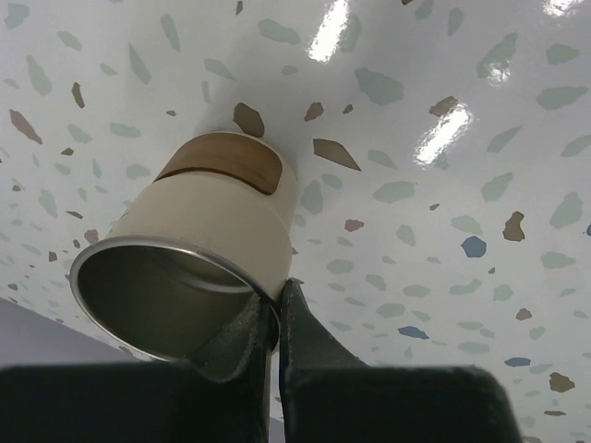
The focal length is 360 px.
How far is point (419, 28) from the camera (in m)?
0.13
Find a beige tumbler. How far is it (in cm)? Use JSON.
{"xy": [199, 245], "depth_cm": 11.0}
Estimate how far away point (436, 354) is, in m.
0.26
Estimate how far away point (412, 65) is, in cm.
14.2
